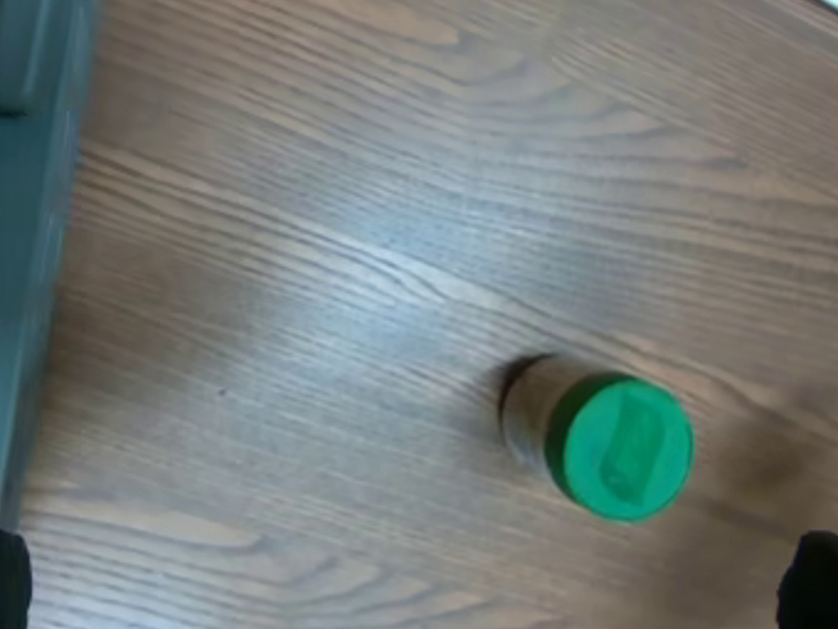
> Is the green-lidded jar closer to the image's right edge than to its left edge?
yes
> Suppose the image is cut down the middle and the two halves trade places. Would the green-lidded jar then sit in the left-hand half?
yes
